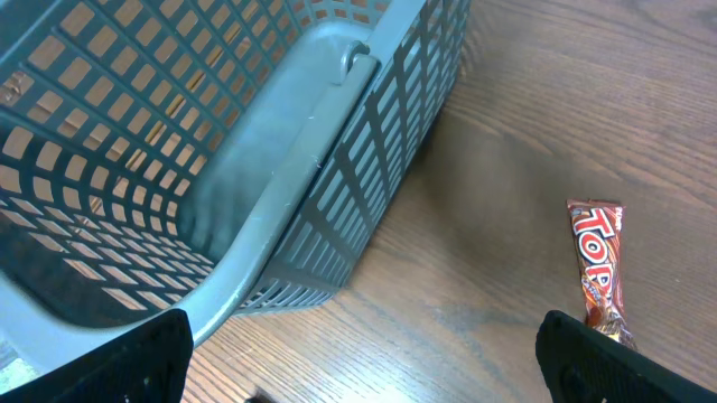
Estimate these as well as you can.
Sideways distance, fingertips to the grey basket at (215,121)? Answer in inches. Use a full sentence.

To be in line with the grey basket at (215,121), the fingertips should slide 7.0 inches left.

How far does the TCP still need to travel forward to reach the level of the grey basket at (215,121)? Answer in inches. Use a full sentence.

The axial distance from the jaws to the grey basket at (215,121) is 14.5 inches.

